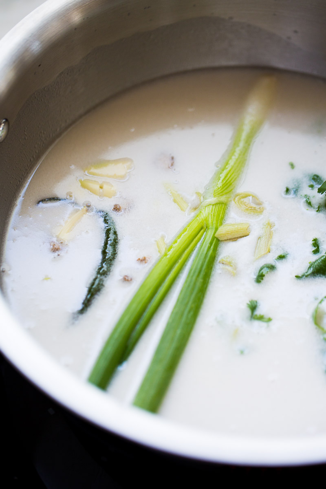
approx. length of the chopped lemongrass piece at 111,168 (inches)	1.0
the chopped lemongrass piece at 111,168 width (real) (inches)	0.4
the chopped lemongrass piece at 111,168 depth from viewpoint (inches)	14.4
